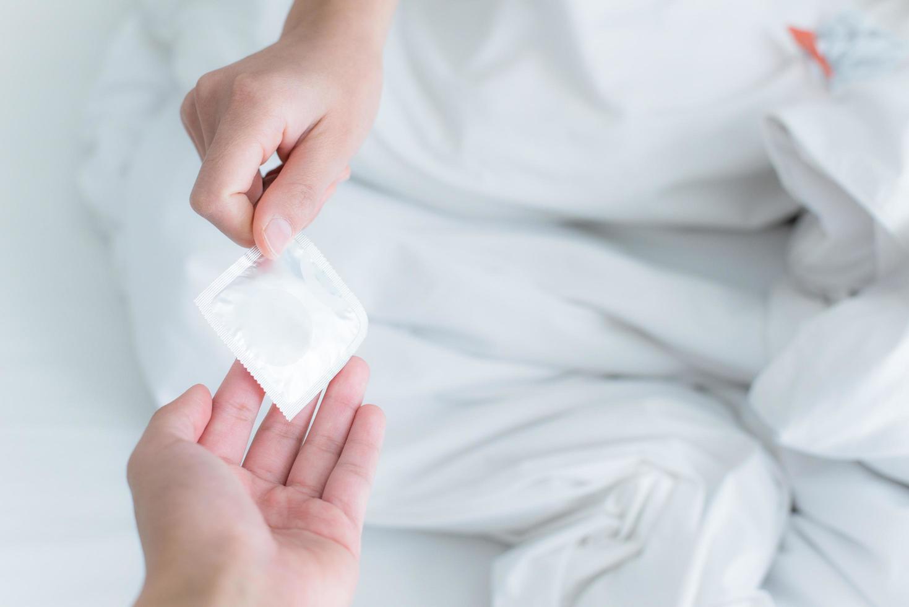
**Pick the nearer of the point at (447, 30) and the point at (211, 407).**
the point at (211, 407)

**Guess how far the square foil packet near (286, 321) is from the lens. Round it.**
45 centimeters

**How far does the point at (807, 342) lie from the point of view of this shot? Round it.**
51 centimeters

